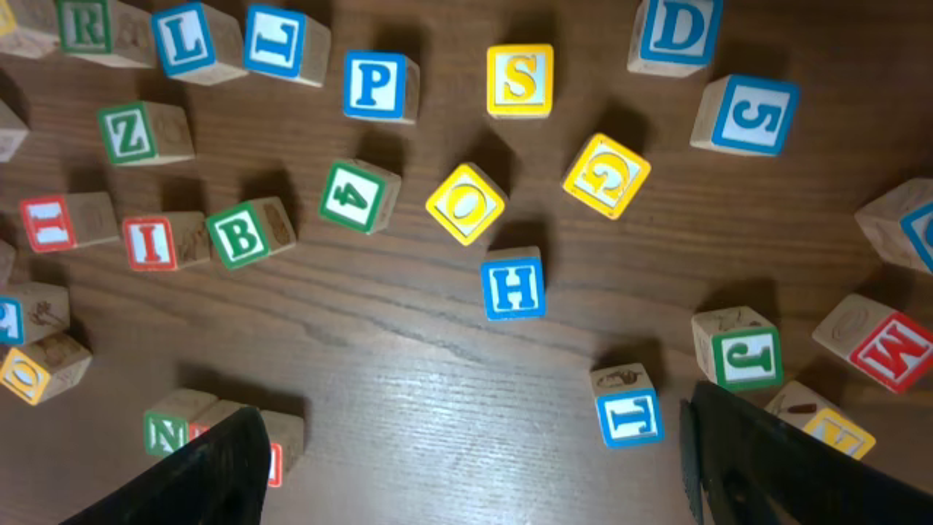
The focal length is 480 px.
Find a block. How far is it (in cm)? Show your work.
Location: (750, 104)
Opposite edges: (739, 153), (751, 78)
Span in the image = √((751 - 739)² + (153 - 78)²) = 76 px
True span ≈ 3.2 cm
Depth = focal length × true span / span in the image = 480 × 3.2 / 76 = 20.2 cm
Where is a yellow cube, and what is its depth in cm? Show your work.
Location: (464, 204)
Opposite edges: (443, 226), (489, 180)
Span in the image = √((489 - 443)² + (226 - 180)²) = 65 px
True span ≈ 3.2 cm
Depth = focal length × true span / span in the image = 480 × 3.2 / 65 = 23.6 cm
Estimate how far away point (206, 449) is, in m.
0.08
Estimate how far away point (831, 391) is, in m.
0.25
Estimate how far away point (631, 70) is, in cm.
23.4
